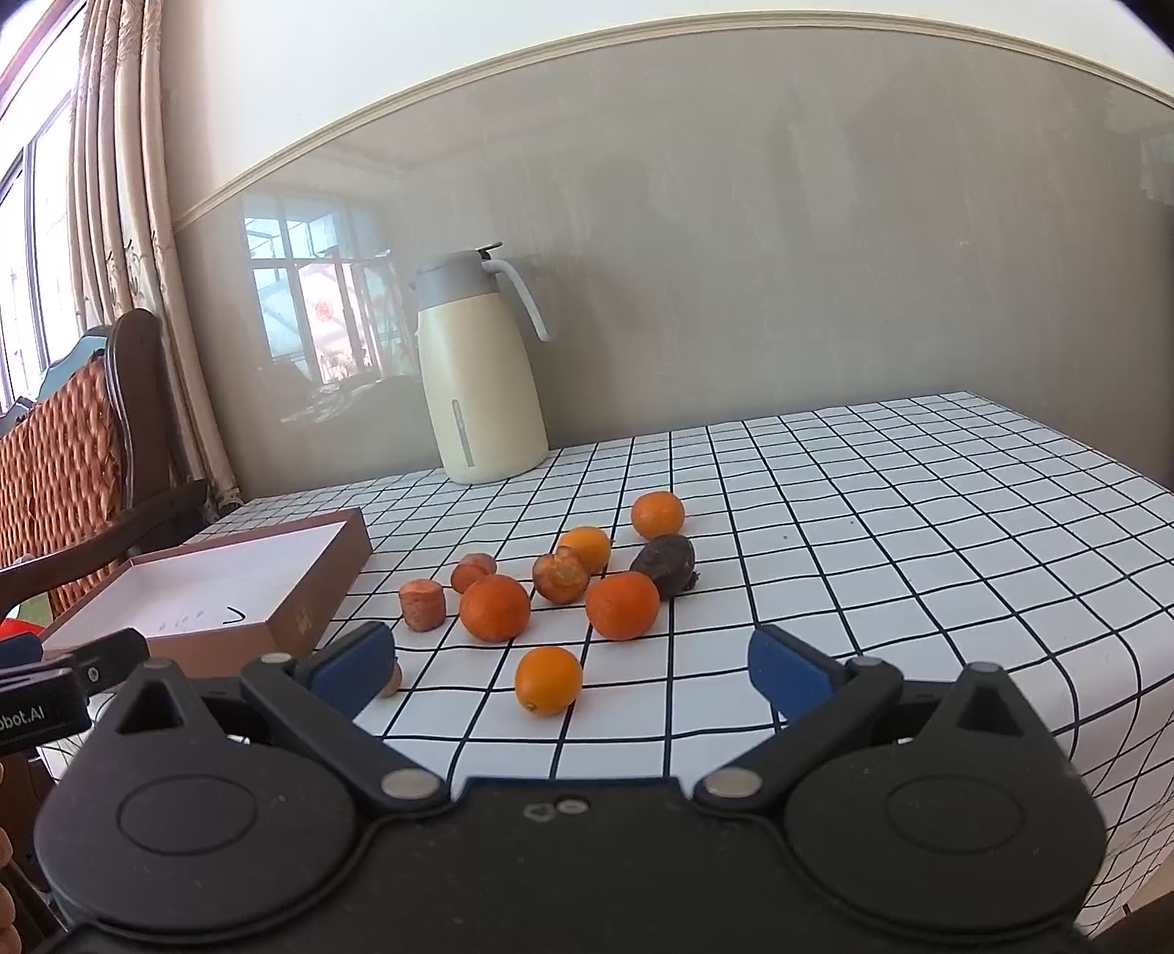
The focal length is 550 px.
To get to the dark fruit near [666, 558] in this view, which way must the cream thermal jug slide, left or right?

right

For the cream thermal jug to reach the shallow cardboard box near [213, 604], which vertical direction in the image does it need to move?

down

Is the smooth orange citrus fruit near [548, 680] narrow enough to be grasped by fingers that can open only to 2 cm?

No.

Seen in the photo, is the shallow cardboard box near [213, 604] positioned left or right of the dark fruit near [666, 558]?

left

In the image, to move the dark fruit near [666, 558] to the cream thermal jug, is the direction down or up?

up

